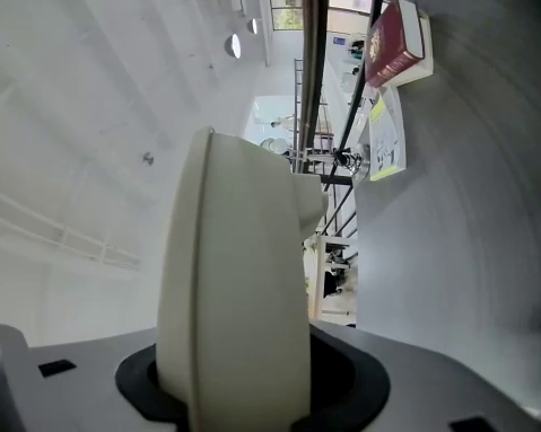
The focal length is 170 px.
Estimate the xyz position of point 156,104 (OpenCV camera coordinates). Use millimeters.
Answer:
(-2164, -2295, 2680)

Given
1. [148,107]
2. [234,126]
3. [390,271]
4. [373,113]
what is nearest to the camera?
[390,271]

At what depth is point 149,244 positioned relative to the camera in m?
2.513

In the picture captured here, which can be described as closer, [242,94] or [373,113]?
[373,113]

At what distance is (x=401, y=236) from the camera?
40.0cm

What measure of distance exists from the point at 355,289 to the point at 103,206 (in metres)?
3.862

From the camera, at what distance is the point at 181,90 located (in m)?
3.267

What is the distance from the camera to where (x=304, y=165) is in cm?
106.2

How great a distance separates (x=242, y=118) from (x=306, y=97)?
3.912 m

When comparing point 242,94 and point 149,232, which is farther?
point 242,94

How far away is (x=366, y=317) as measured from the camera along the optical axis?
1.595 feet

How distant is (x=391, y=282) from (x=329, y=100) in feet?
17.116

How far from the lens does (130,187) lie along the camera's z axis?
232.3 cm

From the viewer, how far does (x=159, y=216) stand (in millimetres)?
2762

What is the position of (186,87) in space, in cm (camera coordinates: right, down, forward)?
(-191.5, -319.8, 340.2)

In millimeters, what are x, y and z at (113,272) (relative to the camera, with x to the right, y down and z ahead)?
(-2370, 800, 1866)

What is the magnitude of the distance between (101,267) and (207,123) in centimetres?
381.6

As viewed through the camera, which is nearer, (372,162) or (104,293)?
(372,162)

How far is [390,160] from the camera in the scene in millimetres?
452

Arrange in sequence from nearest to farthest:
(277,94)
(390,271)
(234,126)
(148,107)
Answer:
(390,271) → (148,107) → (234,126) → (277,94)

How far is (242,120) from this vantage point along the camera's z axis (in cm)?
398.2

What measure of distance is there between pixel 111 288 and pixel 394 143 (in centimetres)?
330.5

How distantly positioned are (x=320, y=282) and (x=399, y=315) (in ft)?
3.768
